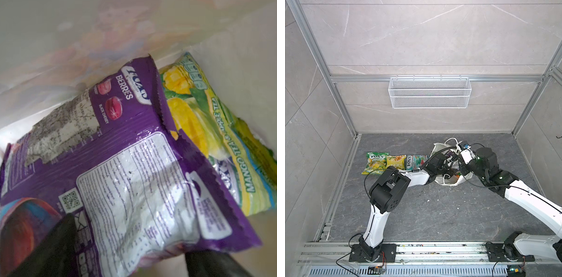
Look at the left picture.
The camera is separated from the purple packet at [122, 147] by 97 millimeters.
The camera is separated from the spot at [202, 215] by 75 millimeters.
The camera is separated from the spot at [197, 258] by 76 millimeters.
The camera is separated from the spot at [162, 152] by 92 millimeters.
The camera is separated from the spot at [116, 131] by 104 millimeters.
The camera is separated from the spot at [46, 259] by 64 millimeters.
